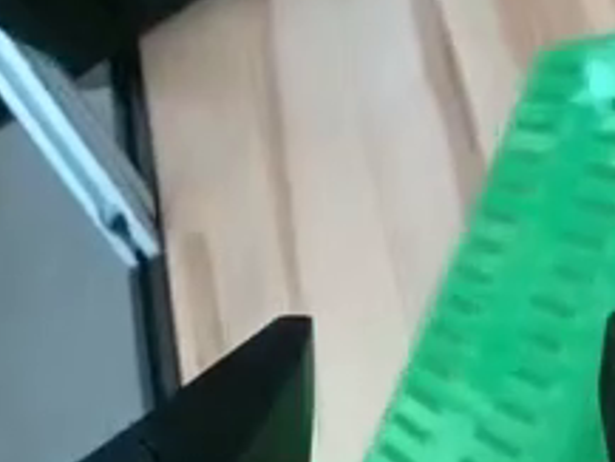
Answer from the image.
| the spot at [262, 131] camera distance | 36.8 cm |
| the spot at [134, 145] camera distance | 40.7 cm |
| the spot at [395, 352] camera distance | 30.5 cm |
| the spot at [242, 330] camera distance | 34.5 cm |
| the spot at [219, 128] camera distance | 38.3 cm |
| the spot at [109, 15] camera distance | 41.2 cm |
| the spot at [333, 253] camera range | 33.1 cm |
